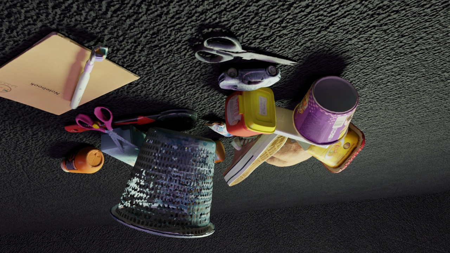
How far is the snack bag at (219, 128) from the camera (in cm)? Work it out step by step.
Endpoints: (206, 123), (232, 136)
Physical size ~ 6.8 cm
Apparent size = sqrt((232 - 206)**2 + (136 - 123)**2) = 29 px
Focal length ~ 320 px
Depth = focal length * physical size / apparent size = 320 * 6.8 / 29 = 75.0 cm
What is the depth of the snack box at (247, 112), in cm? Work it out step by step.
Endpoints: (224, 113), (275, 113)
Physical size ~ 9.4 cm
Apparent size = 275 - 224 = 51 px
Depth = focal length * physical size / apparent size = 320 * 9.4 / 51 = 59.0 cm
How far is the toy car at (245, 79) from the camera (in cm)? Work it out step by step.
Endpoints: (217, 80), (280, 76)
Physical size ~ 10.4 cm
Apparent size = sqrt((280 - 217)**2 + (80 - 76)**2) = 63 px
Depth = focal length * physical size / apparent size = 320 * 10.4 / 63 = 52.8 cm
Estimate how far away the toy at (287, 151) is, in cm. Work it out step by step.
Endpoints: (295, 140), (272, 164)
Physical size ~ 9.4 cm
Apparent size = sqrt((295 - 272)**2 + (164 - 140)**2) = 33 px
Depth = focal length * physical size / apparent size = 320 * 9.4 / 33 = 91.2 cm
